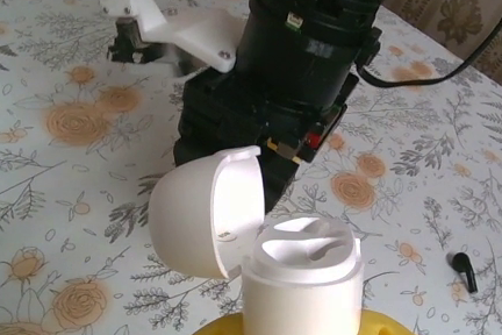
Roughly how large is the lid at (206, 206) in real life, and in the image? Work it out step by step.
Actual span ≈ 2.0 cm
Edges: (206, 157), (206, 277)
Span in pixels = 277 - 157 = 120 px
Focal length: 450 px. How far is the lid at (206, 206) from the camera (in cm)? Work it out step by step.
Distance = focal length × actual span / span in pixels = 450 × 2.0 / 120 = 7.5 cm
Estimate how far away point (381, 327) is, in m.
0.081
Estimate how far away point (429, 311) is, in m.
0.324
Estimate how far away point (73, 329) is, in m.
0.240
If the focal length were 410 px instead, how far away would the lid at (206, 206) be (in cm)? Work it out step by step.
Distance = focal length × actual span / span in pixels = 410 × 2.0 / 120 = 6.8 cm
